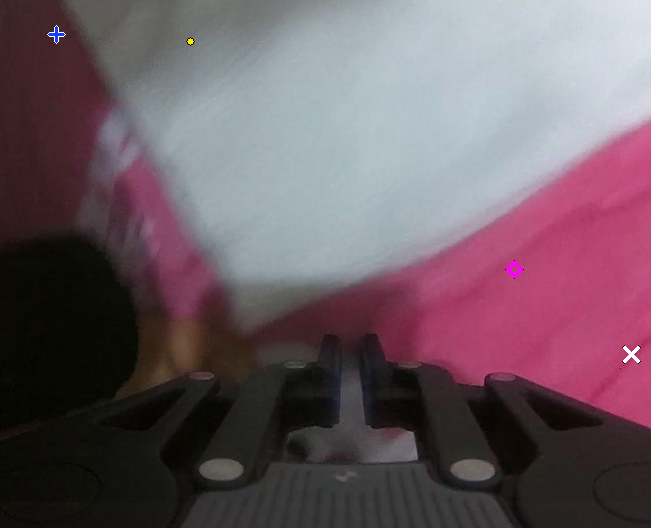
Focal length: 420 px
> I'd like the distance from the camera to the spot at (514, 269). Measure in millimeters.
roughly 161 millimeters
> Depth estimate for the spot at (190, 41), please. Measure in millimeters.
roughly 162 millimeters
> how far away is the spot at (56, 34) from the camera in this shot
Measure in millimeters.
roughly 170 millimeters
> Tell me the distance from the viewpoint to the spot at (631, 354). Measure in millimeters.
roughly 163 millimeters
